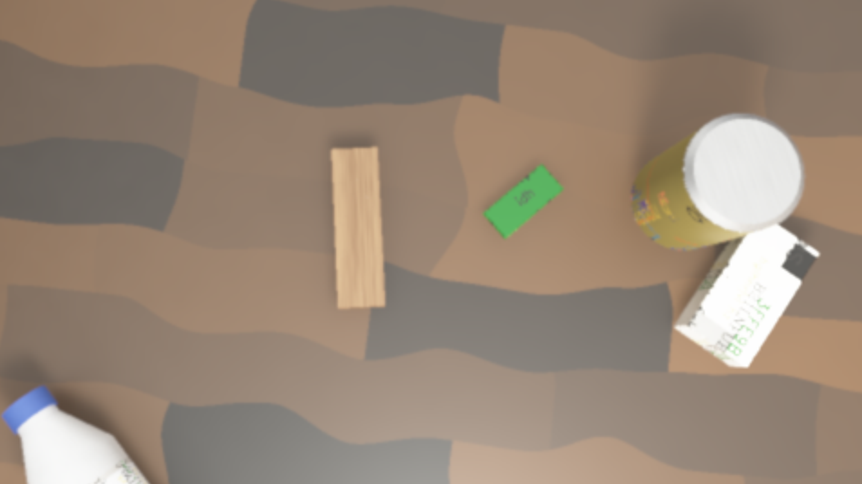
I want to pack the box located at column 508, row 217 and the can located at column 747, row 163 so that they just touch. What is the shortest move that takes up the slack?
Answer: 45 mm
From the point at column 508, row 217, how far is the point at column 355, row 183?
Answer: 103 mm
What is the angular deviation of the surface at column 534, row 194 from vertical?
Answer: 90°
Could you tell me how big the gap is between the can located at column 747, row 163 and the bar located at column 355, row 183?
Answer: 166 mm
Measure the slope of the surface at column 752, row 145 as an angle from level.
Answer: 0°
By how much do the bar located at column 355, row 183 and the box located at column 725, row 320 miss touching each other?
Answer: 189 mm
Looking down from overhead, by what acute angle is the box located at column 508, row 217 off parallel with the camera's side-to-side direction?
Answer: 40°
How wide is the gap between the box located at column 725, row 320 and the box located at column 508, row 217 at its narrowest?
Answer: 109 mm
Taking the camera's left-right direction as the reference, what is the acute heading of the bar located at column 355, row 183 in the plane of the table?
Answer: 87°
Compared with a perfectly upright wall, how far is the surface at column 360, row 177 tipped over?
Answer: 90°
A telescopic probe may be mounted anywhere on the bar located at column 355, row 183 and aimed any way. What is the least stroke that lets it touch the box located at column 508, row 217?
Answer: 68 mm
